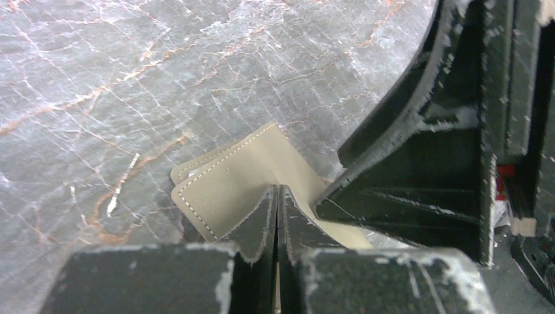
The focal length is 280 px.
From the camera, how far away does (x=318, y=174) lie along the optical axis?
19.3 centimetres

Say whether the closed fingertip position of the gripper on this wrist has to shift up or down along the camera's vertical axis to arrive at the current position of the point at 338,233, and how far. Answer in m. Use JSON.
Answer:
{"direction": "down", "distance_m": 0.026}

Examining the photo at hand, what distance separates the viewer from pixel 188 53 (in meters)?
0.19

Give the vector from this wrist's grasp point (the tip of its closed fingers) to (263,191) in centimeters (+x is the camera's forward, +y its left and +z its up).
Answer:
(0.3, 0.8, 0.1)

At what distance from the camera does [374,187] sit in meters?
0.13

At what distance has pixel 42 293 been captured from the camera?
112 millimetres

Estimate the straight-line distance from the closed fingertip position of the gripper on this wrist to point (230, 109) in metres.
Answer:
0.07

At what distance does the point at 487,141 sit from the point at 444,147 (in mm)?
19

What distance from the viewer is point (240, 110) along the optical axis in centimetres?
18.8

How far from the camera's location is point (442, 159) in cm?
10.3

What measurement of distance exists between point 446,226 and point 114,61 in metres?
0.19

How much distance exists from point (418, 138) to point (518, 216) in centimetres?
4.8

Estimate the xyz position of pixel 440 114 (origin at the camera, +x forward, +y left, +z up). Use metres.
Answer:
(0.088, -0.049, 0.014)

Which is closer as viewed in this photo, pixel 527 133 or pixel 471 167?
pixel 527 133

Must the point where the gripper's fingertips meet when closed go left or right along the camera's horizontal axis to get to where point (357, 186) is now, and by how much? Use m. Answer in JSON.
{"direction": "right", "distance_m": 0.037}

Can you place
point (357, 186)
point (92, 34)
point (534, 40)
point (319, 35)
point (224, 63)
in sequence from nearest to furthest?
point (534, 40) → point (357, 186) → point (92, 34) → point (224, 63) → point (319, 35)

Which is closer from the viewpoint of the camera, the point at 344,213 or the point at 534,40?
the point at 534,40

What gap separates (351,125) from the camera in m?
0.23

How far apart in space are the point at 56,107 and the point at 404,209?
175mm

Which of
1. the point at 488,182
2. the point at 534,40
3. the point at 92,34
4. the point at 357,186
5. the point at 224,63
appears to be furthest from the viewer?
the point at 224,63

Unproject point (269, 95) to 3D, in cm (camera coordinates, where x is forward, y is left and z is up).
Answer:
(20.4, 0.9, 4.5)

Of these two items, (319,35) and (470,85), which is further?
(319,35)

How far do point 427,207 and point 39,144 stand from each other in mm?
176

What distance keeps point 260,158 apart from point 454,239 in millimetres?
99

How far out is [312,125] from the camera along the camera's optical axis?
0.21 metres

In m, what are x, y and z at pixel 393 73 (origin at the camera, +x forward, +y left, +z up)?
(0.285, -0.113, 0.085)

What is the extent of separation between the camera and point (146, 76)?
0.17 metres
